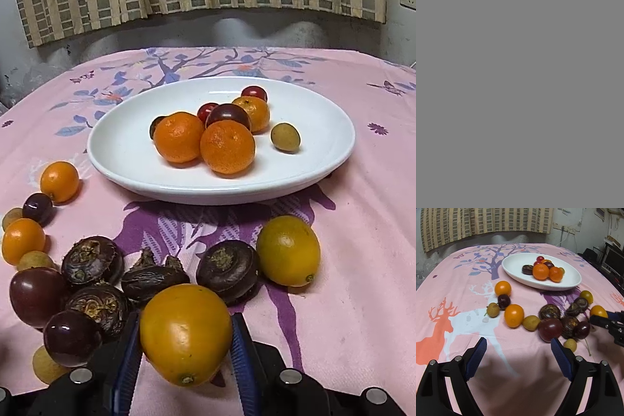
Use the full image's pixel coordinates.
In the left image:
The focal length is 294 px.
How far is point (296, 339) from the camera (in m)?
0.144
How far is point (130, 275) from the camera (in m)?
0.154
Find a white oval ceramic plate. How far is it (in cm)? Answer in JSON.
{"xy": [138, 171], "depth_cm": 25.6}
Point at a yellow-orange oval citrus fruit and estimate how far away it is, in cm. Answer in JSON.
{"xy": [185, 334], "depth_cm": 10.1}
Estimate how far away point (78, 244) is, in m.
0.188
